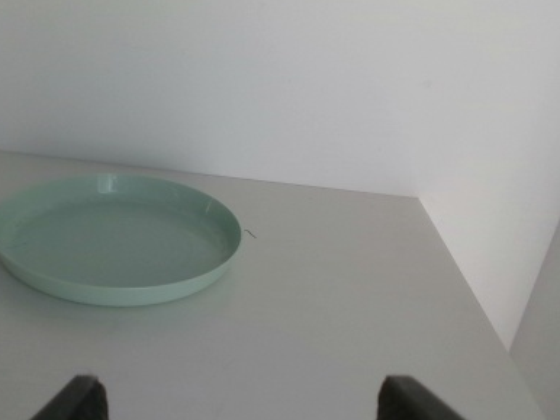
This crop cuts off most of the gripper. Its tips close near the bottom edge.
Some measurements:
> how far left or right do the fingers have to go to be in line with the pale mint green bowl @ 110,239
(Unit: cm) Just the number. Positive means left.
+8.5
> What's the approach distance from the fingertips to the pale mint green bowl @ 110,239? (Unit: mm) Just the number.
369
